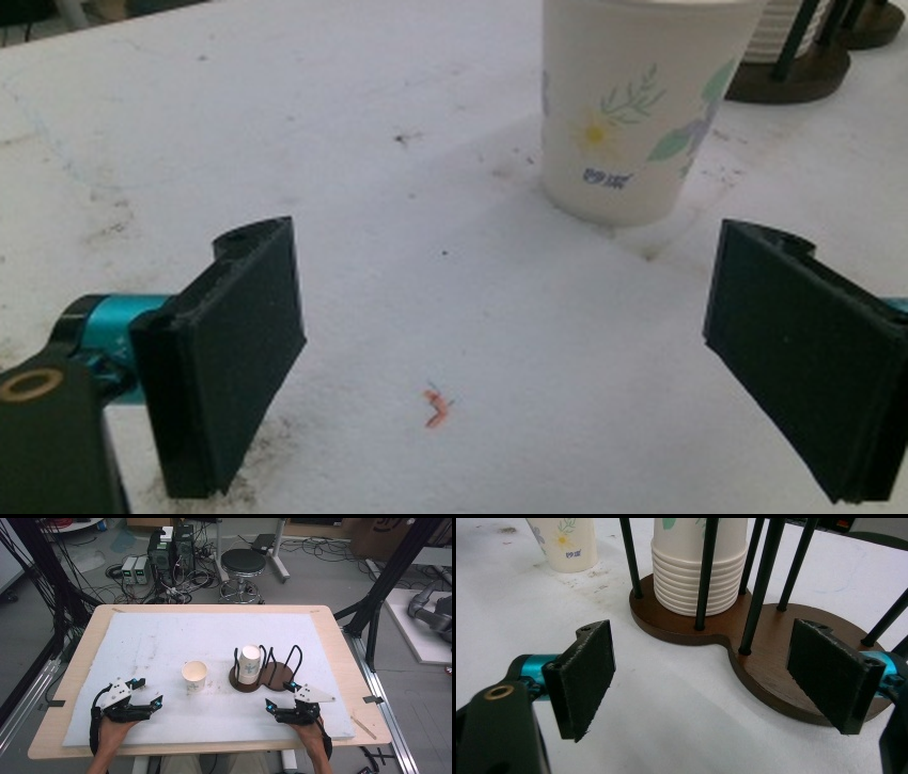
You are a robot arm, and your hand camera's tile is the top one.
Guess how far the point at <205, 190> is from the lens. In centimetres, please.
21.7cm
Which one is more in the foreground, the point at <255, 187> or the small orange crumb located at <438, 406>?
the small orange crumb located at <438, 406>
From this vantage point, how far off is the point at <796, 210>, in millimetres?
207mm
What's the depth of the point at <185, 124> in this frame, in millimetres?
256mm
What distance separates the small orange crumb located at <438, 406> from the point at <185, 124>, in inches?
7.7in
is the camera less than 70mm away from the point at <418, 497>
no
